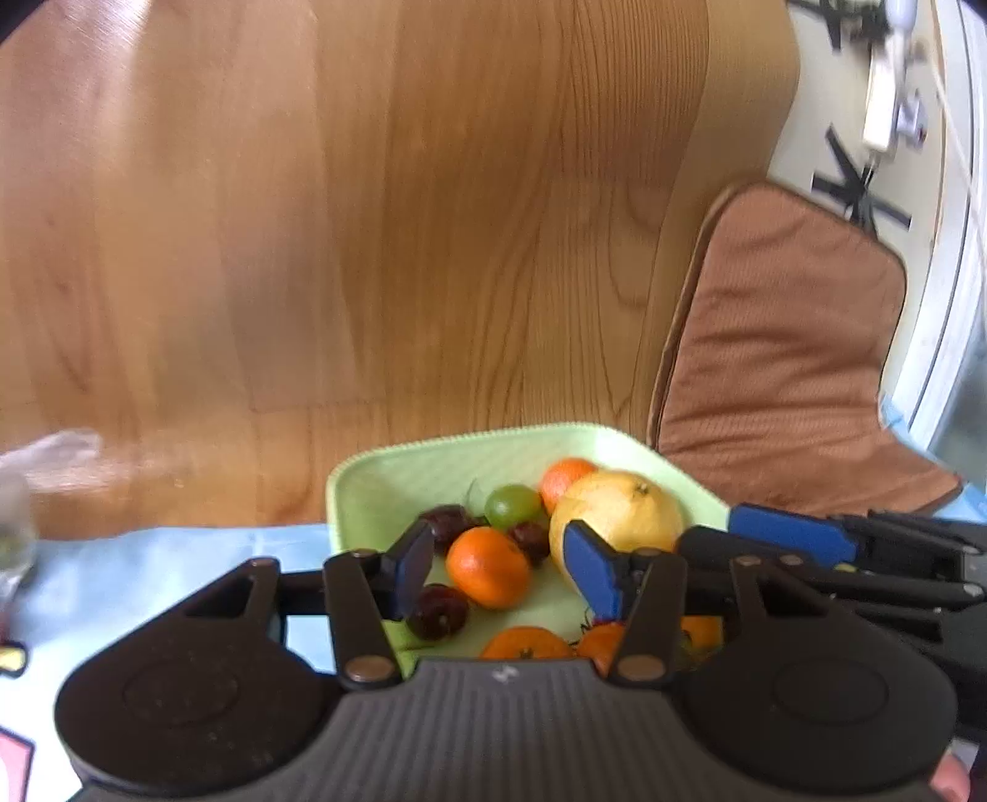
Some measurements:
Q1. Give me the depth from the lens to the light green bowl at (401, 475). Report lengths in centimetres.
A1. Close to 24.0 centimetres.

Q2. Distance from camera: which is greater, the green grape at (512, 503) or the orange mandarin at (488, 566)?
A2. Probably the green grape.

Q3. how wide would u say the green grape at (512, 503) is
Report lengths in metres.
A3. Close to 0.032 metres.

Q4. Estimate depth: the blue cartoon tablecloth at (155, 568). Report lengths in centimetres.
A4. Looks like 19.0 centimetres.

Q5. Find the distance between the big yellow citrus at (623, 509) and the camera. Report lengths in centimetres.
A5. That's 19.0 centimetres.

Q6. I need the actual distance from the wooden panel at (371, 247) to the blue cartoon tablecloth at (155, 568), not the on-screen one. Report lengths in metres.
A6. That's roughly 0.216 metres.

